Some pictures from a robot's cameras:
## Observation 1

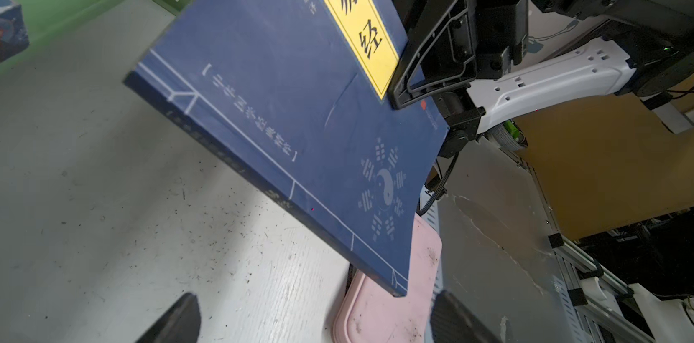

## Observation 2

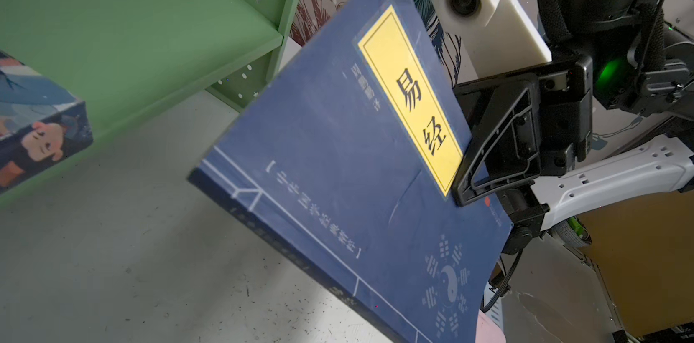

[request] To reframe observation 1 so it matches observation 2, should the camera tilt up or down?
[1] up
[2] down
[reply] [1]
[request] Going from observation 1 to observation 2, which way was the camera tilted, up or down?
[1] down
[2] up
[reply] [2]
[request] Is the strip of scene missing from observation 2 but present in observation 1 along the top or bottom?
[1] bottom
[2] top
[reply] [1]
